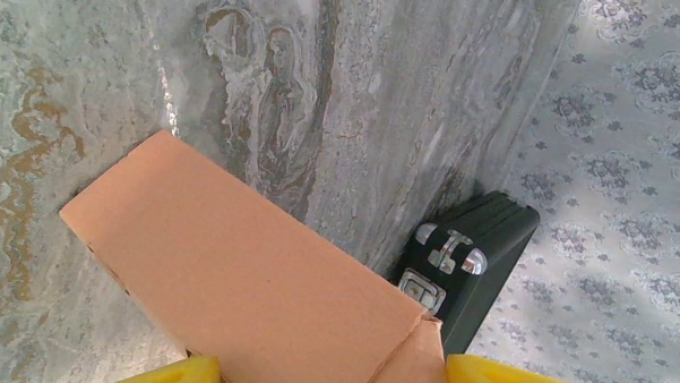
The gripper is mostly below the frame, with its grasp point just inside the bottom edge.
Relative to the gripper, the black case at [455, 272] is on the right.
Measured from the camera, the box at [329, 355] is 9.1 cm away.
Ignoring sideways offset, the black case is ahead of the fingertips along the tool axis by 23.4 cm.
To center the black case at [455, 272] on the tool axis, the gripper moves 10.2 cm right and 12.7 cm down.
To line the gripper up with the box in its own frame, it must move 0.6 cm up.
